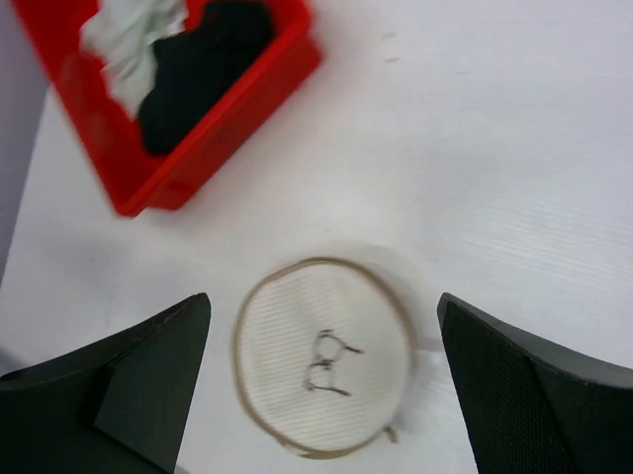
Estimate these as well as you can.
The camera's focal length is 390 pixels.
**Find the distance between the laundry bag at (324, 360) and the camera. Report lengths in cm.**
About 32.4 cm.

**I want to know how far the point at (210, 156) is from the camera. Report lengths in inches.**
About 16.5 in.

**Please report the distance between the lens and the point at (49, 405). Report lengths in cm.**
About 6.3 cm.

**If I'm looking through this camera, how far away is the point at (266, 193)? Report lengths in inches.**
About 17.0 in.

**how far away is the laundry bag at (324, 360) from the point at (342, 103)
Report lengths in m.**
About 0.257 m.

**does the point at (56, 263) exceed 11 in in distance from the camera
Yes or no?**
Yes.

